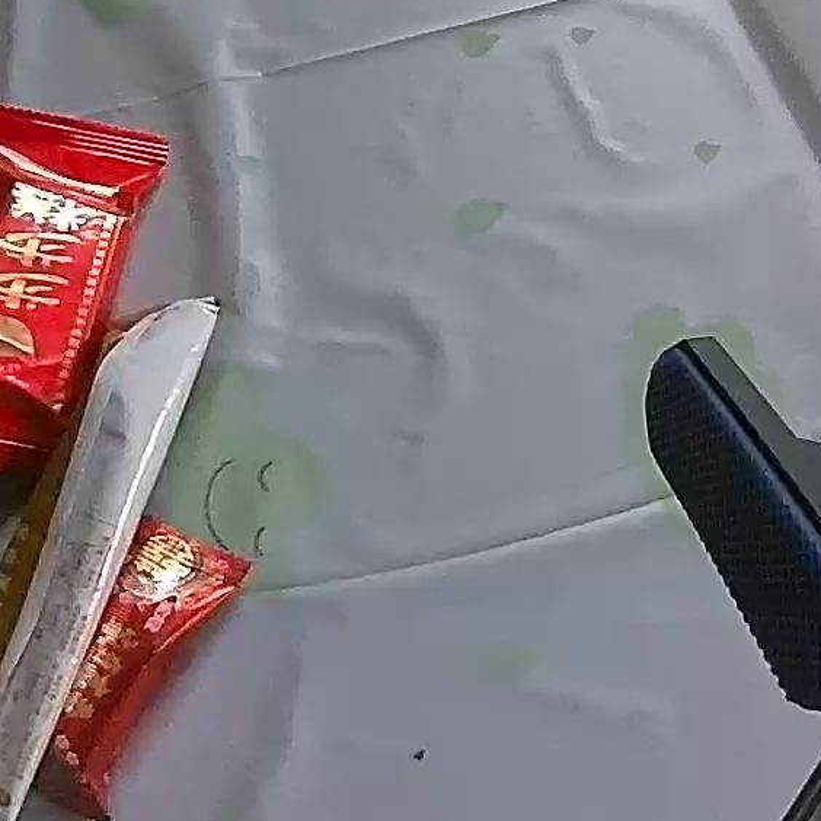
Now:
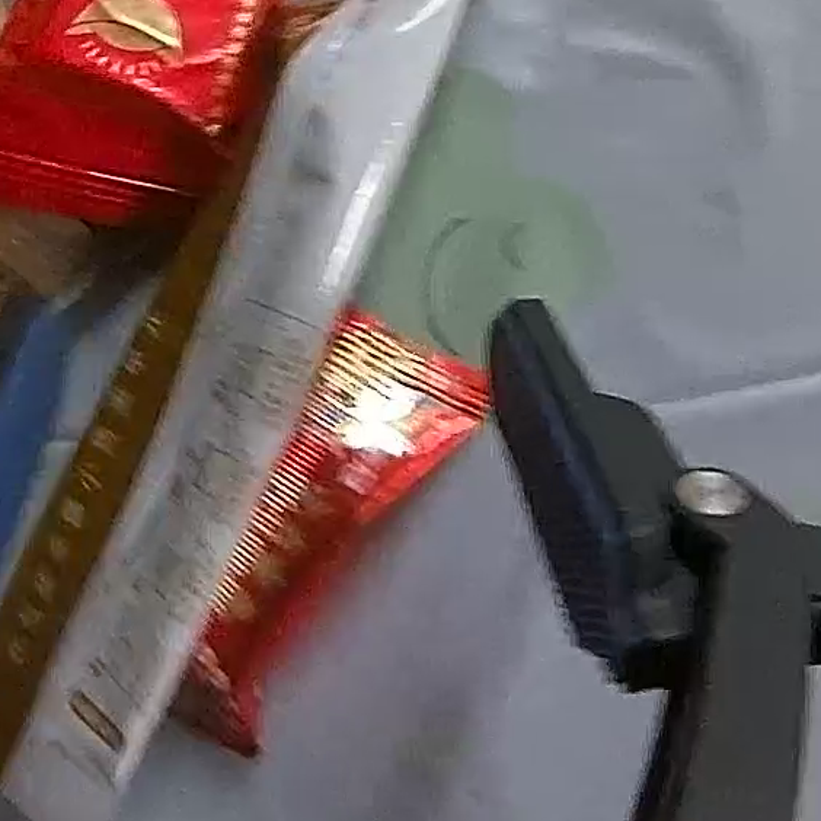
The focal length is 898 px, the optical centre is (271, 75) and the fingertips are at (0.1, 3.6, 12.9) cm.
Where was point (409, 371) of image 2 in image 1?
[192, 559]
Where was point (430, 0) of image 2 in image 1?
[194, 318]
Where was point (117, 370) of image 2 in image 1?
[0, 563]
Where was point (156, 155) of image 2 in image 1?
[19, 424]
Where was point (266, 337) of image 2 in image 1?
[88, 536]
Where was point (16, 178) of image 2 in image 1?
out of view
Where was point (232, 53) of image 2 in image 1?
[68, 356]
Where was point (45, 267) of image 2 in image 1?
out of view
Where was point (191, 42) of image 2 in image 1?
[41, 350]
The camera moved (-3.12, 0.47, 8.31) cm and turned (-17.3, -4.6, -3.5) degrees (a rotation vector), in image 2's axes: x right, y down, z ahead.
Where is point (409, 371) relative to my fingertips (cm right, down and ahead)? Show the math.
Match in image 1: (192, 559)
Lens distortion: too large to triangulate
Depth ≈ 14.2 cm
Right of the camera ≈ 2.3 cm
Down from the camera ≈ 4.9 cm
Offset = (right, down, depth) - fingertips = (2.3, 4.9, 14.2) - (0.1, 3.6, 12.9) = (2.2, 1.3, 1.3) cm
Would closing now pinch that exact spot? maybe
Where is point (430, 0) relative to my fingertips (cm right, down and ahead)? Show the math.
Match in image 1: (194, 318)
Lens distortion: small
Corrected for the turn = (194, 318) rotated by (17.3, 4.6, 3.5) degrees = (262, 38)
Parallax in x = 262 - 430 = -168 px
Pixels from centre = 262 - 271 = -9 px
Depth = (focal length · move right - pixels from centre · move ahead) / parallax = (898 · (-3.12) - (-9) · 8.31) / (-168) = (-2801.76 - (-74.79)) / (-168) = -2726.97 / (-168) = 16.2 cm
Right of the camera = (x - centre x) · depth / focal length = (430 - 271) · 16.2 / 898 = 2.9 cm
Down from the camera = (y - centre y) · depth / focal length = (0 - 75) · 16.2 / 898 = -1.4 cm
Offset = (right, down, depth) - fingertips = (2.9, -1.4, 16.2) - (0.1, 3.6, 12.9) = (2.8, -5.0, 3.3) cm
Would closing now pinch that exact spot? no
